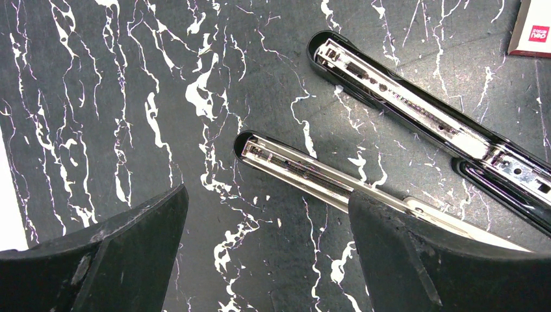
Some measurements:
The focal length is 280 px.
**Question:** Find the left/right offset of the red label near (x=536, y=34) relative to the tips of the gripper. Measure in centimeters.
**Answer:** 17.3 cm to the right

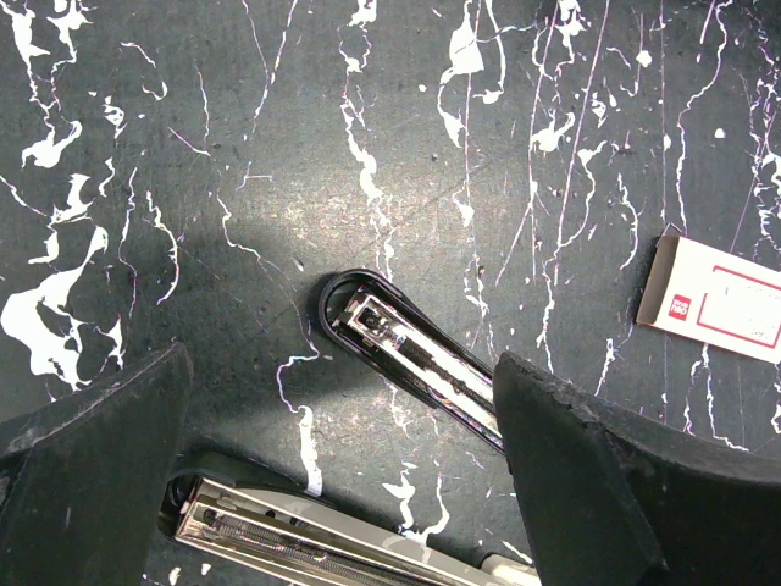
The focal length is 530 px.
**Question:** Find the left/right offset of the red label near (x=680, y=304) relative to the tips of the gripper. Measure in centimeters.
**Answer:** 14.2 cm to the right

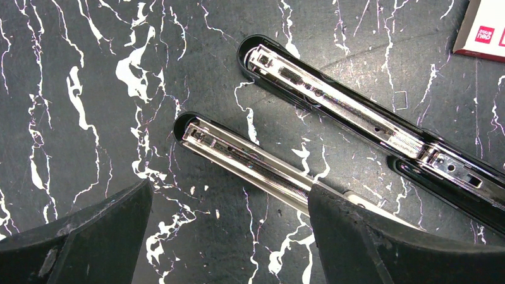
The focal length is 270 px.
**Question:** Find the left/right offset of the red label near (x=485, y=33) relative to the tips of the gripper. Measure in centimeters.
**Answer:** 16.7 cm to the right

